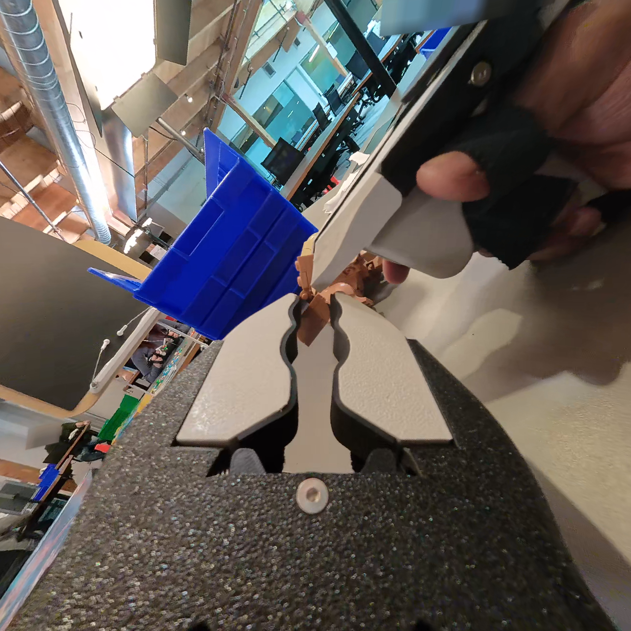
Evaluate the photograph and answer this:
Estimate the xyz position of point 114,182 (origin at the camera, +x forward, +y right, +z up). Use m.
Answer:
(4.453, -3.375, 2.236)

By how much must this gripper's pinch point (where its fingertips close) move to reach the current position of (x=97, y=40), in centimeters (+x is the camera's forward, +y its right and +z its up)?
(36.0, -41.5, 51.5)

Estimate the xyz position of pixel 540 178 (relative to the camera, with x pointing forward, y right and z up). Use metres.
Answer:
(0.102, 0.087, 0.053)

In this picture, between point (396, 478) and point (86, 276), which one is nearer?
point (396, 478)

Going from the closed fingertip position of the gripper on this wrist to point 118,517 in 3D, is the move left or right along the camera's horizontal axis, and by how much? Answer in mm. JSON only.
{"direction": "left", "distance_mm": 37}

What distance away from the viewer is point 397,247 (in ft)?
0.37

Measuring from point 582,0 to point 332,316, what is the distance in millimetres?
142

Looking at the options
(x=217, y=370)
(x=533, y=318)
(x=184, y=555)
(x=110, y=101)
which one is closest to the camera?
(x=184, y=555)

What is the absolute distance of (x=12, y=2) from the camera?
158.3cm

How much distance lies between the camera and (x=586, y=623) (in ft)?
0.13

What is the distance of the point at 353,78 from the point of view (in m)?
4.45

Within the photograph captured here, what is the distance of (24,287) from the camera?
535 millimetres

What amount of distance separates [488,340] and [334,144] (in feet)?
9.73

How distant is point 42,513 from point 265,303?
4301 mm

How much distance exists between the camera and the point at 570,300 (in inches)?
5.26

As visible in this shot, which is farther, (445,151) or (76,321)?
(76,321)

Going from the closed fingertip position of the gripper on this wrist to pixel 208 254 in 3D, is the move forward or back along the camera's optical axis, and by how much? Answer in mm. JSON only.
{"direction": "forward", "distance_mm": 174}

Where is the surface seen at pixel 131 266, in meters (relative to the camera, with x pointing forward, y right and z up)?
(0.613, -0.426, 0.114)

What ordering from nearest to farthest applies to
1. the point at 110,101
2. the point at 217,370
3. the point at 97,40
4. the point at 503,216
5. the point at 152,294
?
the point at 217,370 → the point at 503,216 → the point at 152,294 → the point at 97,40 → the point at 110,101

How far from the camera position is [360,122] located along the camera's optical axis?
4794 millimetres

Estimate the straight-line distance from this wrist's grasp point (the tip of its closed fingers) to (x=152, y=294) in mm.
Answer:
238

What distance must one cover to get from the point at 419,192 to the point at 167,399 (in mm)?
114

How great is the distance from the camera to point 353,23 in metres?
1.09

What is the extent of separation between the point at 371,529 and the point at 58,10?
789mm

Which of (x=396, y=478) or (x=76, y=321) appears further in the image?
(x=76, y=321)

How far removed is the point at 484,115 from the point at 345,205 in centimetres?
5.4

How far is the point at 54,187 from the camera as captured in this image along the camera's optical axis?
170.57 inches
